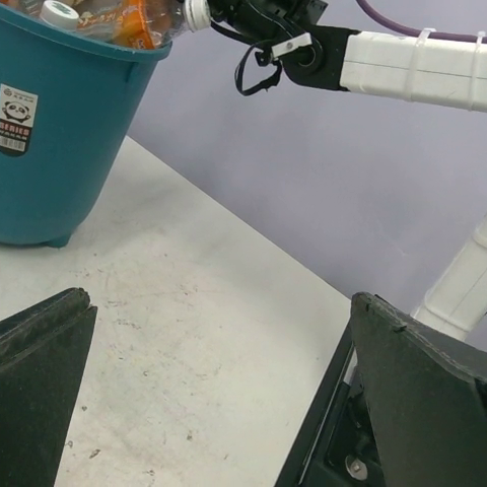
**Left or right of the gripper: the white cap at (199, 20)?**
Left.

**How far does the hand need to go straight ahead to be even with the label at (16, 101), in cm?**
~25.6cm.

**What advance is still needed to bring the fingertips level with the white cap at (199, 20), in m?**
~0.370m.

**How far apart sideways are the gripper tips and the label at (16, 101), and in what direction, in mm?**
187mm to the left.

